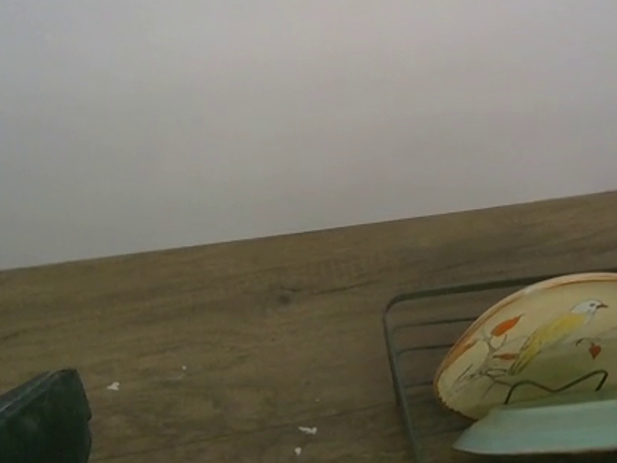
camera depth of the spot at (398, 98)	56.4 centimeters
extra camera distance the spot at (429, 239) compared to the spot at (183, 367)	10.1 centimeters
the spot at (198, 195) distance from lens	61.9 centimeters
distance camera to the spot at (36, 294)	62.9 centimeters
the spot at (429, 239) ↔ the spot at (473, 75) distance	19.7 centimeters
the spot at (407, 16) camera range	50.1 centimeters
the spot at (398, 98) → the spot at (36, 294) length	42.8 centimeters
